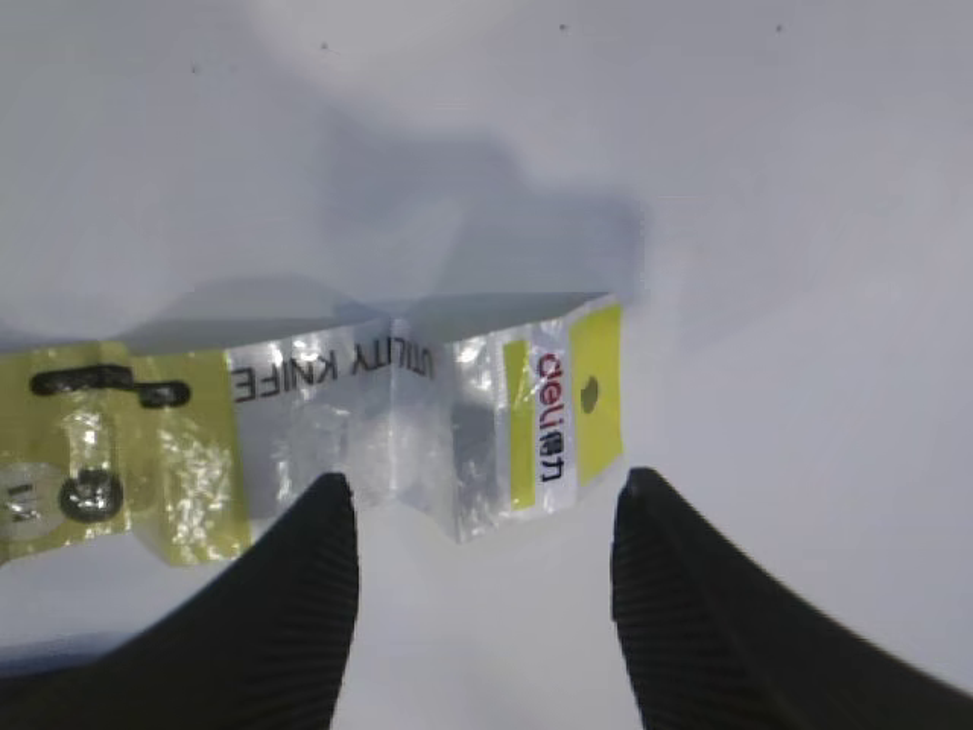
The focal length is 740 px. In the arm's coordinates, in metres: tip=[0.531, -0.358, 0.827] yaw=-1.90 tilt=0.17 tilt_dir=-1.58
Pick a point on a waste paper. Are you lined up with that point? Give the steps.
Waste paper: pixel (335, 434)
Where the gripper would land: (467, 447)
Gap right in the image ~ -0.023 m
Gap up in the image ~ 0.000 m
Image right, in the arm's axes = (cos(yaw), sin(yaw)) = (cos(-1.90), sin(-1.90)) = (-0.323, -0.946)
Image up, in the arm's axes = (-sin(yaw), cos(yaw)) = (0.946, -0.323)
Move = gap right * image right + gap up * image up = -0.023 * (-0.323, -0.946) + 0.000 * (0.946, -0.323) = (0.007, 0.022) m
Goal = tip + move = (0.531, -0.358) + (0.007, 0.022) = (0.538, -0.336) m
Length of the move = sqrt(0.007**2 + 0.022**2) = 0.023 m
Lined up (within 0.02 m)? 0.023 >= 0.02, so no
